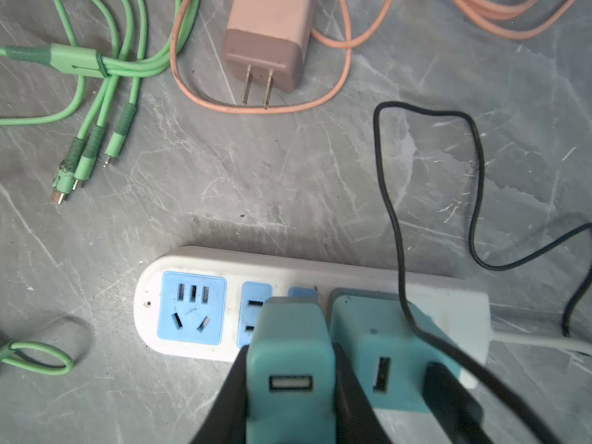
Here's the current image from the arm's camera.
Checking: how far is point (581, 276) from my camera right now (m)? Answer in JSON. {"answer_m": 0.168}
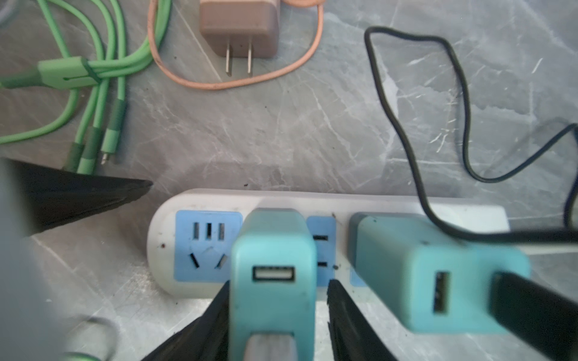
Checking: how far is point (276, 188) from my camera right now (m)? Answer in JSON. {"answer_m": 0.133}
